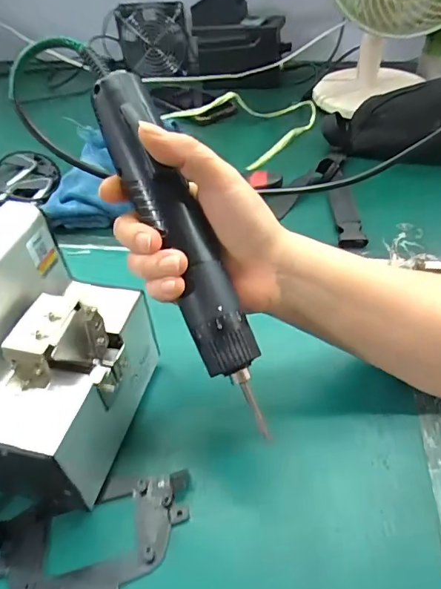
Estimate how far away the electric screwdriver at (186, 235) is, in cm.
26.6
